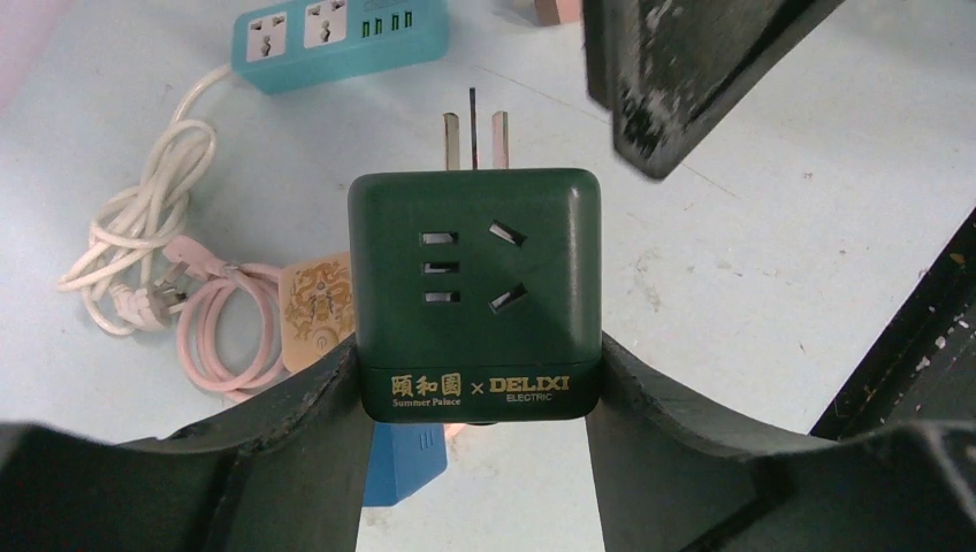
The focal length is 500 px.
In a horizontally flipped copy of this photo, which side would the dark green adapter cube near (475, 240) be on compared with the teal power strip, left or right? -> left
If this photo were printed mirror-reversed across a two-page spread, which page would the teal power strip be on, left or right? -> right
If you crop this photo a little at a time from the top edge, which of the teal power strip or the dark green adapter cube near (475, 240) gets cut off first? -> the teal power strip
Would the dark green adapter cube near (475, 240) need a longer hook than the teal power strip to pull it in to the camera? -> no
